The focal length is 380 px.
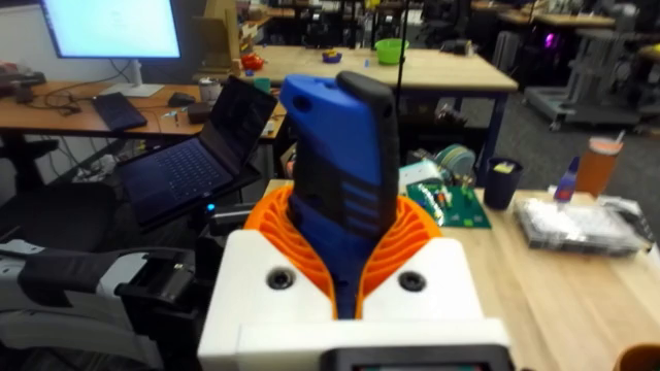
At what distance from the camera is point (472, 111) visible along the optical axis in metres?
3.74

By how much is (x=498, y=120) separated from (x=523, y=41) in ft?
9.51

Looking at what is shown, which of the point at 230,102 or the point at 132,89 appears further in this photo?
the point at 132,89

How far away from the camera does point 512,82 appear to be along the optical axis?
81.66 inches

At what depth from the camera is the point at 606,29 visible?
334.3cm

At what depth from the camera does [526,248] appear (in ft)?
2.35

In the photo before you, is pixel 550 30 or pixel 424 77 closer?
pixel 424 77

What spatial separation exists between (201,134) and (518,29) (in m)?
4.82

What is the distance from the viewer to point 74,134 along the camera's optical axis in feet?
4.84

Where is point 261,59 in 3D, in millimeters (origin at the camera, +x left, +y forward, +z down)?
(442, 2277, -731)

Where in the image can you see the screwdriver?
[340, 155]

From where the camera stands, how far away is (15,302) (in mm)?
397

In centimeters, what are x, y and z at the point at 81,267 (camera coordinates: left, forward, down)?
(25.9, 38.6, 9.0)

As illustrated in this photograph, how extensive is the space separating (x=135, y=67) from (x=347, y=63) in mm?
1222

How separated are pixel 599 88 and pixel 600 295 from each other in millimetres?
3563

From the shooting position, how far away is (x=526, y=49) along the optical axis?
13.613ft

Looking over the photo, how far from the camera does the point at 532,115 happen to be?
147.51 inches

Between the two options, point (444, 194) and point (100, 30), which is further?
point (100, 30)
